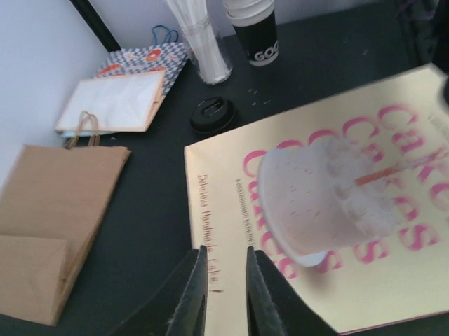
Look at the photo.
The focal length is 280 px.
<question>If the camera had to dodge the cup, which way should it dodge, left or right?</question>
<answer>left</answer>
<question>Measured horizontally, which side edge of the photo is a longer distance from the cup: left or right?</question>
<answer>left</answer>
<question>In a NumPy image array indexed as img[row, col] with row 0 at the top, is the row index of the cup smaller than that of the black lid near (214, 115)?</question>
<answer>no</answer>
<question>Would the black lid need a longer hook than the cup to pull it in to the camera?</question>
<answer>yes</answer>
